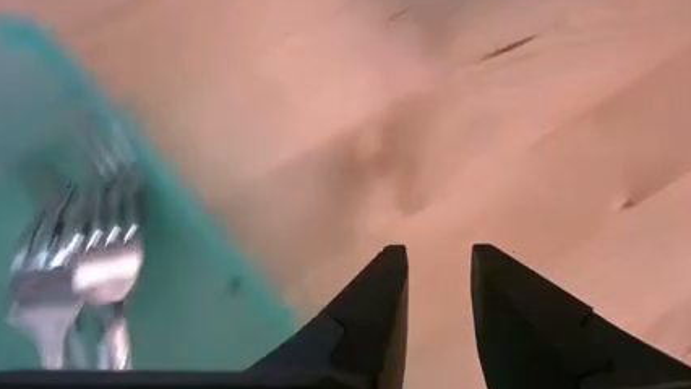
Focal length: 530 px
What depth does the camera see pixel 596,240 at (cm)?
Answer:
22.7 cm or so.
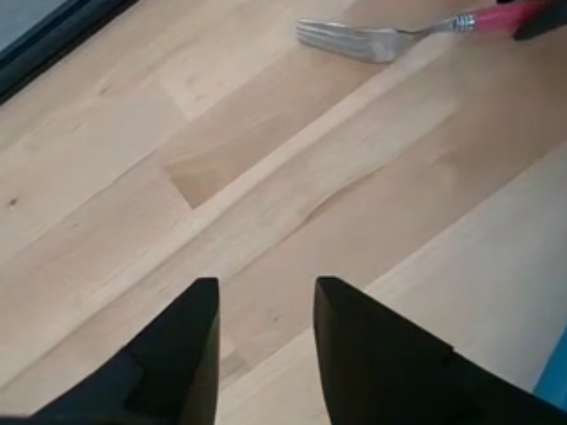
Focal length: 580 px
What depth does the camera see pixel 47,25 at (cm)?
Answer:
36.1 cm or so.
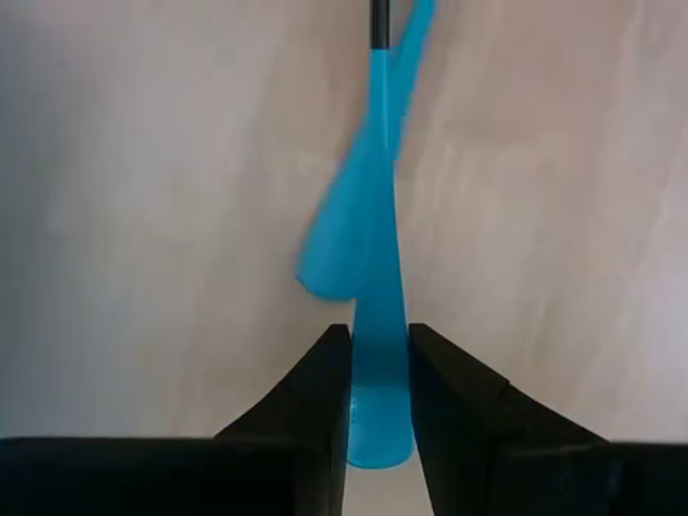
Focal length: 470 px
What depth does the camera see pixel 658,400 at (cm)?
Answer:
13.1 cm or so.
